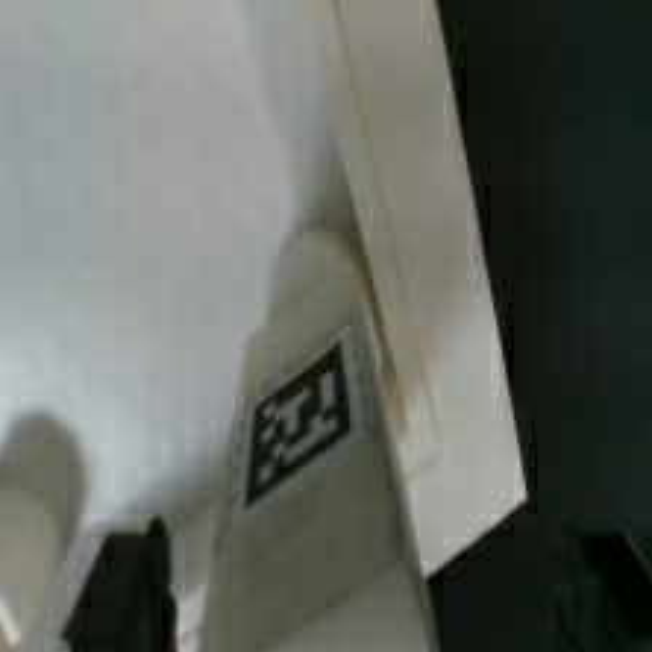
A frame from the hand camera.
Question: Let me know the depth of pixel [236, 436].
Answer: I'd estimate 96 millimetres.

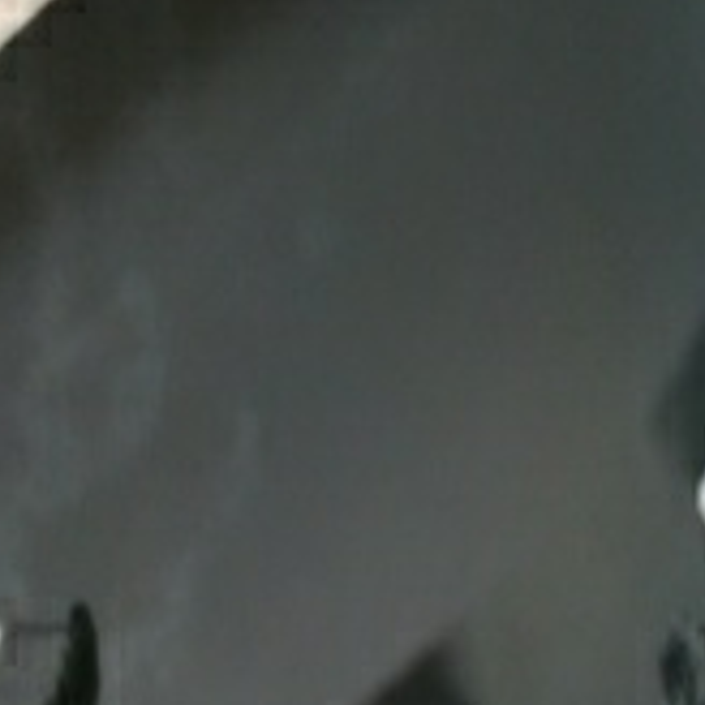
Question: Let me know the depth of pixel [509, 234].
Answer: I'd estimate 171 millimetres.

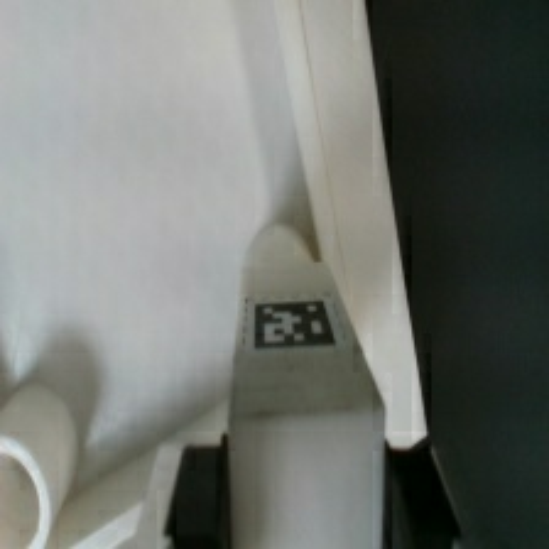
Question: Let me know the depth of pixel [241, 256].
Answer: I'd estimate 166 millimetres.

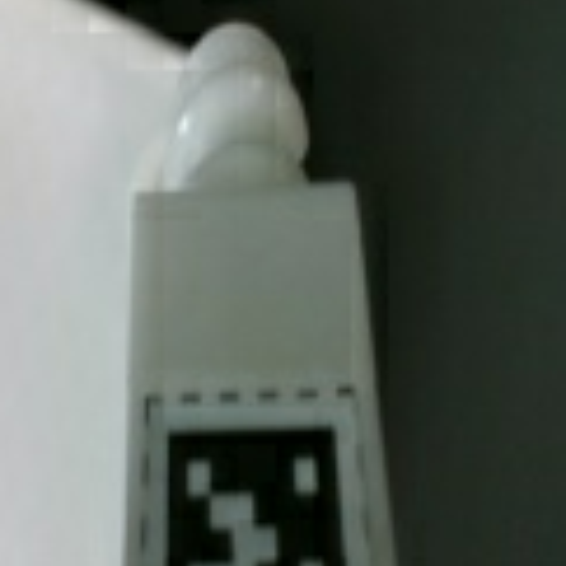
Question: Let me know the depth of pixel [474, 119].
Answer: I'd estimate 236 millimetres.

